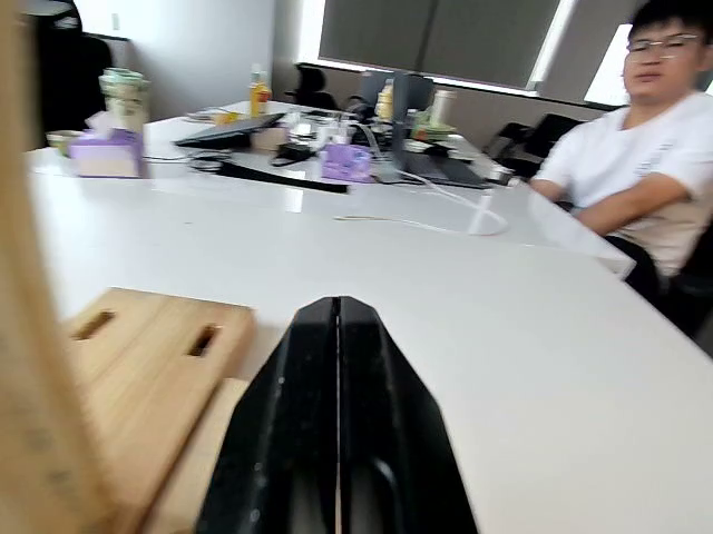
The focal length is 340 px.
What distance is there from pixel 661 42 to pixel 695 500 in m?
1.107

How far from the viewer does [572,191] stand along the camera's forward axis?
1070 mm

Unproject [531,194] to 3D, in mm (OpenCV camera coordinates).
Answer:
(514, -257, 940)

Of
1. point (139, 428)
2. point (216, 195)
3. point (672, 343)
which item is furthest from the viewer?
point (216, 195)

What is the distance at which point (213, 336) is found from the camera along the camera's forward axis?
10.95 inches

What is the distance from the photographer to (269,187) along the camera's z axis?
0.678 metres

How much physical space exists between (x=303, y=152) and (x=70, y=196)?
1.742ft

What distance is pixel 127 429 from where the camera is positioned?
0.203 m

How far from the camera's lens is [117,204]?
516mm

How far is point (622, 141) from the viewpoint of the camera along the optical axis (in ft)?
3.073

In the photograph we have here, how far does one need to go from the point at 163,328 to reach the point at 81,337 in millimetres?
57

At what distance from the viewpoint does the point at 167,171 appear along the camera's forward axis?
0.677 meters

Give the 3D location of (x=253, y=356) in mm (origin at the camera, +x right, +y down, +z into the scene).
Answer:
(-80, 60, 290)

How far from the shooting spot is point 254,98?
1.150 meters

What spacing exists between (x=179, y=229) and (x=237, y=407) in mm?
469

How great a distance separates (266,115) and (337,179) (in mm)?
495

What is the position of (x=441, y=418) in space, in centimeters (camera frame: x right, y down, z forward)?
(1.7, 2.4, 6.2)

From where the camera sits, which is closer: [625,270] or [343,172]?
[625,270]

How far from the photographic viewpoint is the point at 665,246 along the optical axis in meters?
0.974

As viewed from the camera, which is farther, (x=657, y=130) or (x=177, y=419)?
(x=657, y=130)

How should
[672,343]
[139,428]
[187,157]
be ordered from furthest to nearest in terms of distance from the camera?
1. [187,157]
2. [672,343]
3. [139,428]

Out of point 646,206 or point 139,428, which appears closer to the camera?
point 139,428

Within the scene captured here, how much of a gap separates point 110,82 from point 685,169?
4.436 ft
